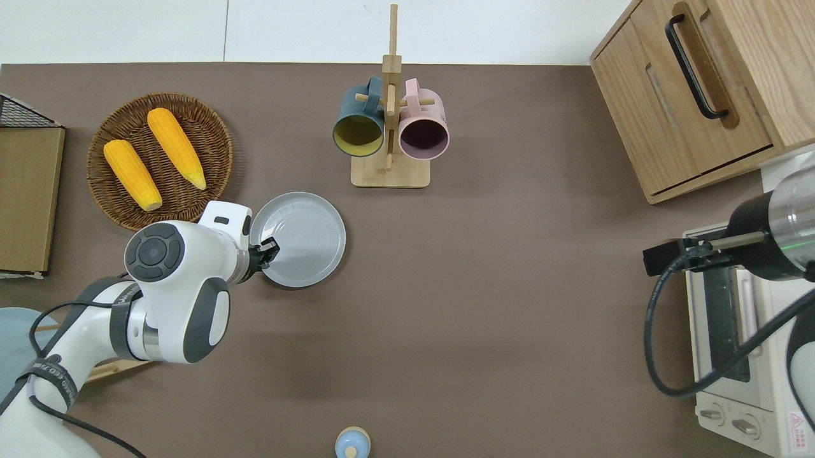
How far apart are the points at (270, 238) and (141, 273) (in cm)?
28.3
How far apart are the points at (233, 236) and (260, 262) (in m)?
0.145
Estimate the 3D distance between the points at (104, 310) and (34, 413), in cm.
13.5
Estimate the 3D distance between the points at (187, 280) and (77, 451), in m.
0.191
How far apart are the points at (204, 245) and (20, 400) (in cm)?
22.5
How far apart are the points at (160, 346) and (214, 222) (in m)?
0.198
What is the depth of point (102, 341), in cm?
52.7
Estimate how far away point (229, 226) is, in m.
0.651
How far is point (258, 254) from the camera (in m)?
0.732
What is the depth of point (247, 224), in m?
0.671
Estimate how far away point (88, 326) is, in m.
0.519
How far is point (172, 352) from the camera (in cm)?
52.7
